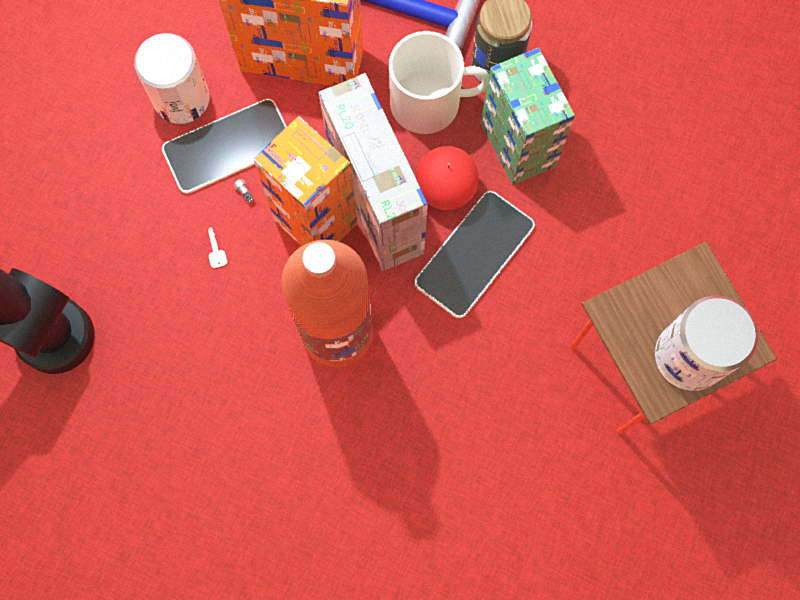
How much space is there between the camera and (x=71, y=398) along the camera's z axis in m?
1.286

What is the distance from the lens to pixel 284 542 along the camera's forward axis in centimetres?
124.2

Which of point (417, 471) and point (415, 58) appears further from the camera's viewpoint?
point (415, 58)

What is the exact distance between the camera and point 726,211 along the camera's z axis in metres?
1.349

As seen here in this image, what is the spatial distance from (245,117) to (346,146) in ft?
0.831

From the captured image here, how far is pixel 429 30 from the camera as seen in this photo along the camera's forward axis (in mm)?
1415

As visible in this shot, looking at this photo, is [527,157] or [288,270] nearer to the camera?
[288,270]

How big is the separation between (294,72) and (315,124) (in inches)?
2.85

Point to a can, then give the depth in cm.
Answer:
(706, 343), 99.3 cm

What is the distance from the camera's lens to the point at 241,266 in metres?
1.329

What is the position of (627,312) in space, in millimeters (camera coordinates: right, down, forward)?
(240, 13, 1115)

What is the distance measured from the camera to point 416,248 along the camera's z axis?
4.256 feet

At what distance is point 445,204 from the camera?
1.303 meters

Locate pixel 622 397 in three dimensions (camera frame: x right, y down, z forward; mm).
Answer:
(271, 119, 1286)

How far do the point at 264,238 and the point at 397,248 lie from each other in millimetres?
185

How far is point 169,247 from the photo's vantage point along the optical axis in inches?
52.60

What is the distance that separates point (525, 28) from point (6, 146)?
68.1cm

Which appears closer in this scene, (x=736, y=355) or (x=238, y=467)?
(x=736, y=355)
